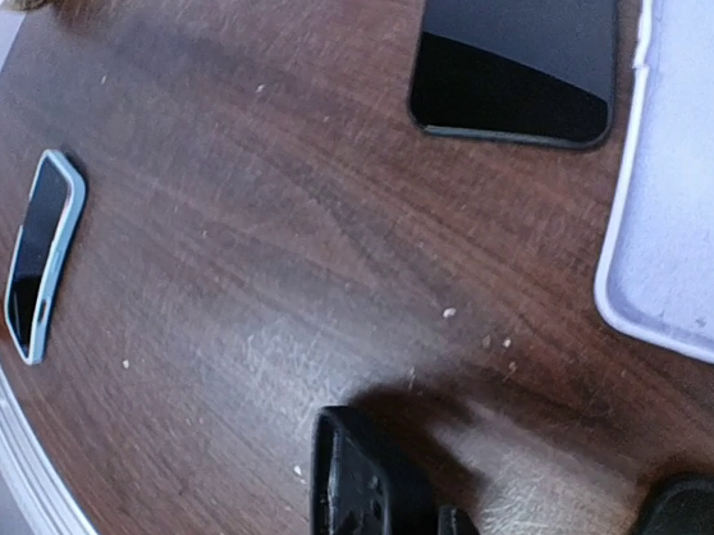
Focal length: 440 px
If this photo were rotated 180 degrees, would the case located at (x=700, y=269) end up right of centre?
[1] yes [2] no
[2]
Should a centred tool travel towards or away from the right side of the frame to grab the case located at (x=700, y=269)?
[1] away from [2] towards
[2]
